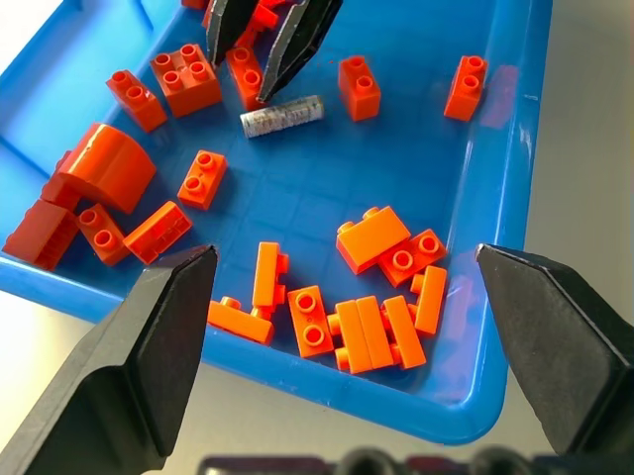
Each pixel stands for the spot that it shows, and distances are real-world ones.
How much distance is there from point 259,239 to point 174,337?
0.389ft

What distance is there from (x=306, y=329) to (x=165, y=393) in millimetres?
95

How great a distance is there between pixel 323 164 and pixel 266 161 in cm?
3.0

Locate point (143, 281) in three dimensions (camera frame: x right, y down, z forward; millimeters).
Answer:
(-33, 8, 74)

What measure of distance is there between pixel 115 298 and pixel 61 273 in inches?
3.02

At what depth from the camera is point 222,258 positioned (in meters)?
0.186

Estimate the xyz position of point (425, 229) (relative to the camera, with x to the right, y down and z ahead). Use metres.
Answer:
(0.053, -0.005, 0.193)

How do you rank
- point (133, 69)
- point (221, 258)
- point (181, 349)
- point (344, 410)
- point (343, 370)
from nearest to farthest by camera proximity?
1. point (181, 349)
2. point (344, 410)
3. point (343, 370)
4. point (221, 258)
5. point (133, 69)

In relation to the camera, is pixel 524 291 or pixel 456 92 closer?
pixel 524 291

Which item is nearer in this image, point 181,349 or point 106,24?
point 181,349

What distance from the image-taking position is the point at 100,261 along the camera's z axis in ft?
0.600

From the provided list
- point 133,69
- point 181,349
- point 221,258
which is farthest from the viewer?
point 133,69

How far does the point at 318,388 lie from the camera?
0.383 feet

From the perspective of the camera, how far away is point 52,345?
0.558 feet

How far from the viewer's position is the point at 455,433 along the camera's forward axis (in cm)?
11.1

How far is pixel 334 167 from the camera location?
20.6 cm

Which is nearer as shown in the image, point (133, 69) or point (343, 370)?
point (343, 370)

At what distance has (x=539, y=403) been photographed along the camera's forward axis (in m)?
0.075

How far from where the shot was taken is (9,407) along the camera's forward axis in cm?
16.1

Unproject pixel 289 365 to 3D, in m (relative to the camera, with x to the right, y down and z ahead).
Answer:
(-0.009, 0.039, 0.119)

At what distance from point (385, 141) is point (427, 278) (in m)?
0.083

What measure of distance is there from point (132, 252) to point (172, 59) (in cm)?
10.8

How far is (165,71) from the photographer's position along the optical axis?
0.209 metres
